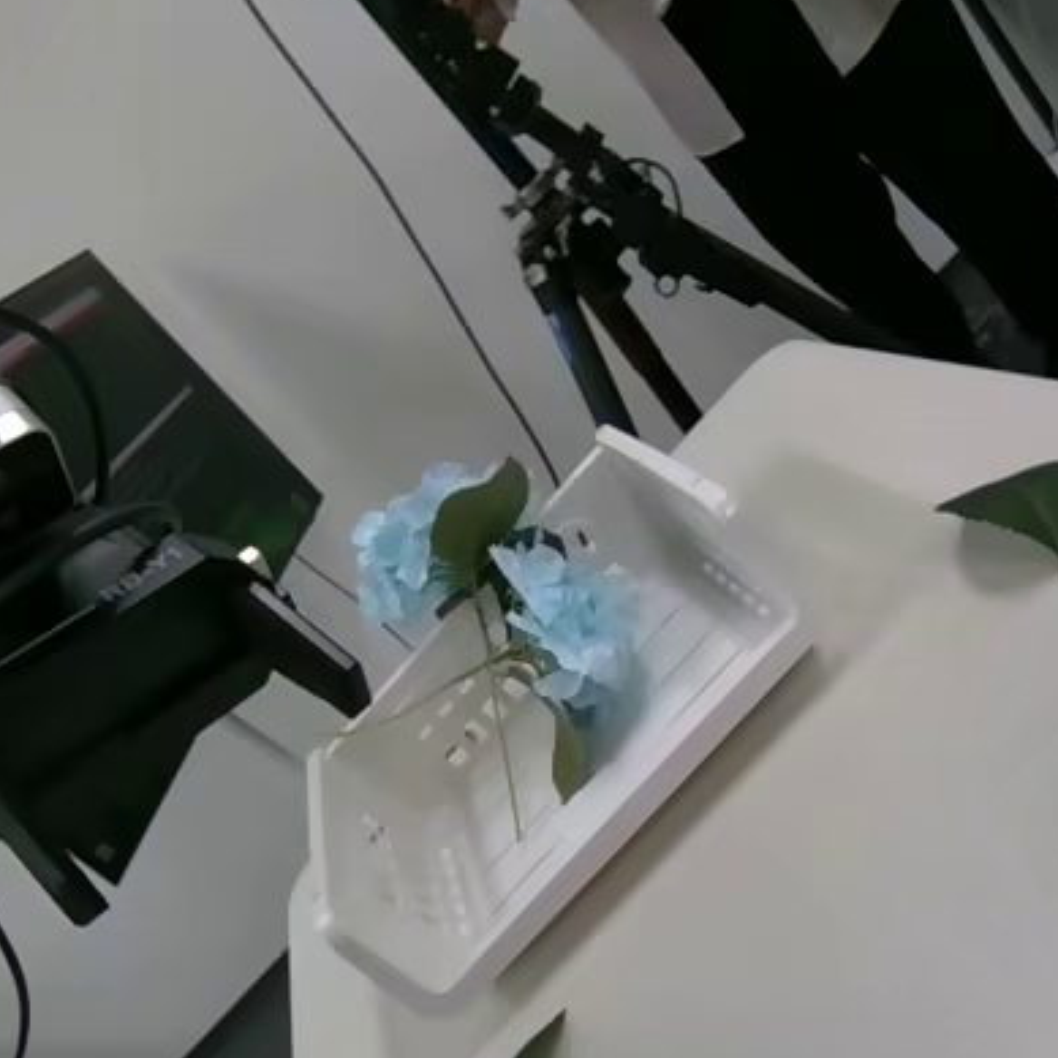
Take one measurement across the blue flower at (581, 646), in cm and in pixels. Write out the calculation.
Physical size ≈ 11.3 cm
Edge pixels: (557, 551), (597, 704)
Size in the image = √((597 - 557)² + (704 - 551)²) = 158 px
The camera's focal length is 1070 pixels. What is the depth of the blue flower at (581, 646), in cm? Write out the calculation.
Depth = focal length × physical size / size in the image = 1070 × 11.3 / 158 = 76.5 cm
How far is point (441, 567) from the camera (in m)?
0.781
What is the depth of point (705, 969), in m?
0.568
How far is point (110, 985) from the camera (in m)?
2.738
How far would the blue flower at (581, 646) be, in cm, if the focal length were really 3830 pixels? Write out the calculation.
Depth = focal length × physical size / size in the image = 3830 × 11.3 / 158 = 273.9 cm
